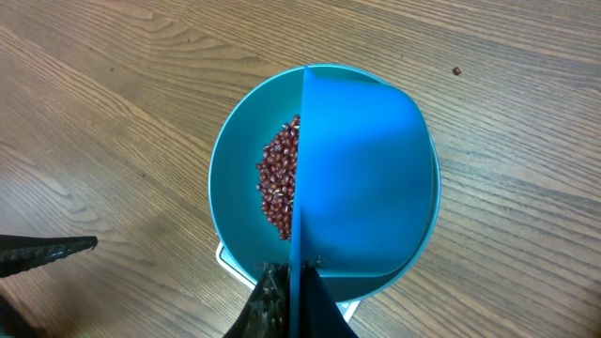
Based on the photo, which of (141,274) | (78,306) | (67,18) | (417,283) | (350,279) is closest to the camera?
(350,279)

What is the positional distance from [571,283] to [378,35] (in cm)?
27.2

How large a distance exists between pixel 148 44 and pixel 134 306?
345 mm

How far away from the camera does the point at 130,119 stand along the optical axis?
0.412 metres

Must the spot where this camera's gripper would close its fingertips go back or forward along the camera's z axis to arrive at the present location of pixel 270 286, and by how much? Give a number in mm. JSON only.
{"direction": "back", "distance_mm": 21}

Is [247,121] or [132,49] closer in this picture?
[247,121]

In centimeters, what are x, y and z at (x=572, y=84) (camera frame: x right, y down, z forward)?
(22.7, -6.8, 25.0)

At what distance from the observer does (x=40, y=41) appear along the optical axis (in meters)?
0.491

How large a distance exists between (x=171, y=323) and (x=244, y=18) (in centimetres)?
37.7

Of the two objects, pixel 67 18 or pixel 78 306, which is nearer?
pixel 78 306

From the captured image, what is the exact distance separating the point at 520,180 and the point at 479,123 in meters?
0.059

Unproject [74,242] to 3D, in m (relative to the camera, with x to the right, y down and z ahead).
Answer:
(-0.170, 0.057, 0.229)

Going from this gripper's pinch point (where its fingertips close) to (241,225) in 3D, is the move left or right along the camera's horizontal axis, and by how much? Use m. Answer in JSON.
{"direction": "left", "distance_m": 0.047}

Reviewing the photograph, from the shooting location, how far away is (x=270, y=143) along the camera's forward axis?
0.278 meters

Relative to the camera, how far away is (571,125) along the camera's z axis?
0.248 m

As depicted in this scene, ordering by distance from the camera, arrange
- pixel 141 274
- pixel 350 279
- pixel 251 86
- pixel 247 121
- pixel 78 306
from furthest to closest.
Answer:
pixel 78 306
pixel 141 274
pixel 251 86
pixel 247 121
pixel 350 279

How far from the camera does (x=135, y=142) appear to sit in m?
0.405

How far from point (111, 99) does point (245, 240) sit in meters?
0.325

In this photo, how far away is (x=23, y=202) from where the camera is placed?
47.4cm

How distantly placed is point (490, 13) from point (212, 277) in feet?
1.277

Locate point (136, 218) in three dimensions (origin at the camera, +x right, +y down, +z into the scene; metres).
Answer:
(-0.210, 0.066, 0.394)

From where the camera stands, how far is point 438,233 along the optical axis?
275 millimetres

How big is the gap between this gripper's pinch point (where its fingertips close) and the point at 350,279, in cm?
13.0

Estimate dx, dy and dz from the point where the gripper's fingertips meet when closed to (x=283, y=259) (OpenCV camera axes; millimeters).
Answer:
(-12, 41, 157)

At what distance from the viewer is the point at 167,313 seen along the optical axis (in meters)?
0.367

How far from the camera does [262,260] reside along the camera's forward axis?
241 millimetres

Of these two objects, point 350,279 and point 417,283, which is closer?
point 350,279
